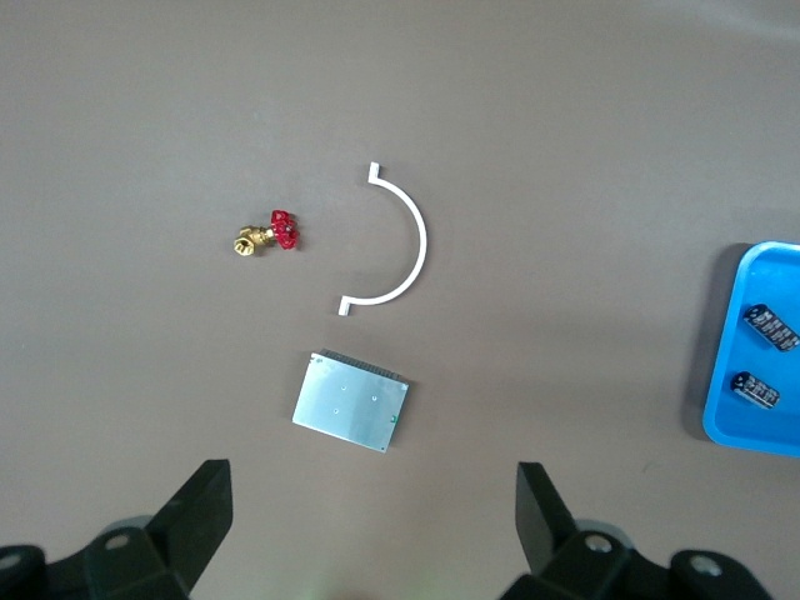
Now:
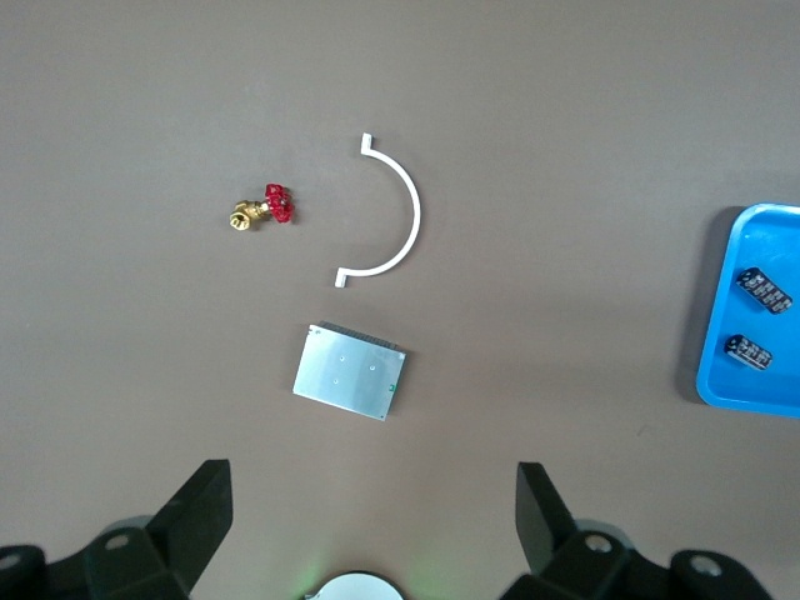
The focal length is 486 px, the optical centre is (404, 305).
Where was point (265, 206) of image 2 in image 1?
[270, 233]
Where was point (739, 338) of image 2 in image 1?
[746, 375]
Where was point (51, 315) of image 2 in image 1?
[48, 337]
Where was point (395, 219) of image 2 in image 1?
[401, 248]
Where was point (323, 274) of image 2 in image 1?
[326, 301]
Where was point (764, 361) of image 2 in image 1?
[771, 400]
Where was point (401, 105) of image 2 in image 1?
[410, 135]
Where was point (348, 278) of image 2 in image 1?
[351, 306]
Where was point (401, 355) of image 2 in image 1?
[404, 386]
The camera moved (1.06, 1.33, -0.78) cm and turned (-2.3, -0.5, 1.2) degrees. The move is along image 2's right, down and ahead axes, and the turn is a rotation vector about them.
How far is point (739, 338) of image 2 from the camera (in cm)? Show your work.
In image 1: (746, 375)
Lens distortion: small
Corrected for the turn = (746, 375) rotated by (2.3, 0.5, -1.2) degrees = (752, 348)
Parallax in x = 752 - 739 = 13 px
Pixels from centre = 752 - 404 = 348 px
Depth = (focal length * move right - pixels from centre * move ahead) / parallax = (486 * 1.06 - 348 * (-0.78)) / 13 = (515.16 - (-271.44)) / 13 = 786.6 / 13 = 60.5 cm
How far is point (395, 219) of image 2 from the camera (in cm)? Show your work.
In image 1: (401, 248)
Lens distortion: small
Corrected for the turn = (401, 248) rotated by (2.3, 0.5, -1.2) degrees = (404, 228)
Parallax in x = 404 - 395 = 9 px, too small to triangulate
Depth by eye: about 64.0 cm
